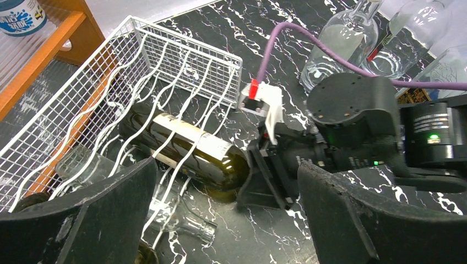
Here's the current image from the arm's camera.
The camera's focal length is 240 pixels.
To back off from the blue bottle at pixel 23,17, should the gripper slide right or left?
right
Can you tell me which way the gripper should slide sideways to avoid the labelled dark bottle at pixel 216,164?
right
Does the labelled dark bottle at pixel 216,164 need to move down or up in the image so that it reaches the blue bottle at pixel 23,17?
up
